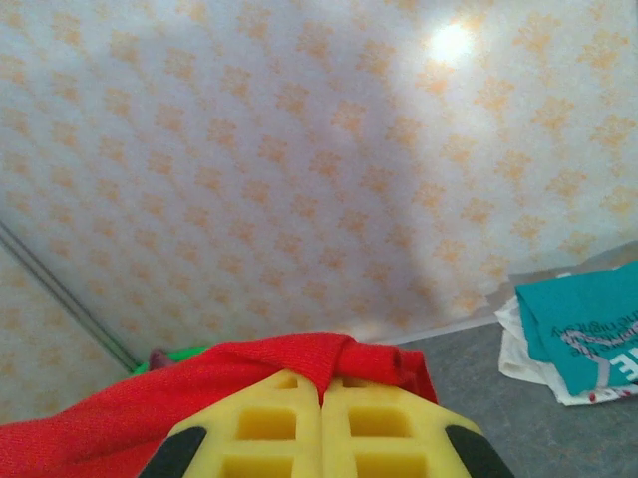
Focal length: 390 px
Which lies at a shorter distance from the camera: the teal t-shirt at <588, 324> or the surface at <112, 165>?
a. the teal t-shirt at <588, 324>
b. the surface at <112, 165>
a. the teal t-shirt at <588, 324>
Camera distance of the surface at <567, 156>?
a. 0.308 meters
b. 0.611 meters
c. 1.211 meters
b. 0.611 meters
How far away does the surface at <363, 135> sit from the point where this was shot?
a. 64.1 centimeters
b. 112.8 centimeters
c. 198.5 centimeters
a. 64.1 centimeters
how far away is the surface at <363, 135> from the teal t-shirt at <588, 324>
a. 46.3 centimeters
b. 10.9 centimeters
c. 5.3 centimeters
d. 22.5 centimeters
a. 46.3 centimeters
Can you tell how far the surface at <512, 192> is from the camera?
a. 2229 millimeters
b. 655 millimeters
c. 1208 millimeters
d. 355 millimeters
b. 655 millimeters
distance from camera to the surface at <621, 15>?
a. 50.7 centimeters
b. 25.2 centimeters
a. 50.7 centimeters
